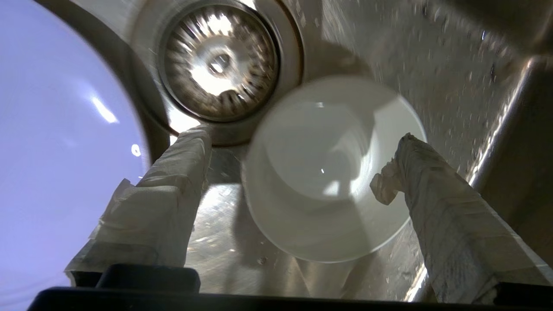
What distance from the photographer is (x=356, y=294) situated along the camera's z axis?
0.26m

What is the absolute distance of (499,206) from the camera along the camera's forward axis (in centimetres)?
23.6

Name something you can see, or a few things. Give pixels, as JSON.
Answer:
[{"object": "bowl", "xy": [328, 172]}]

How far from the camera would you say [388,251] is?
0.837ft

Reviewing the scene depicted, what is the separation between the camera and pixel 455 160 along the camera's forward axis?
250 millimetres

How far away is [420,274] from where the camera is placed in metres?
0.26

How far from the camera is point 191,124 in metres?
0.20
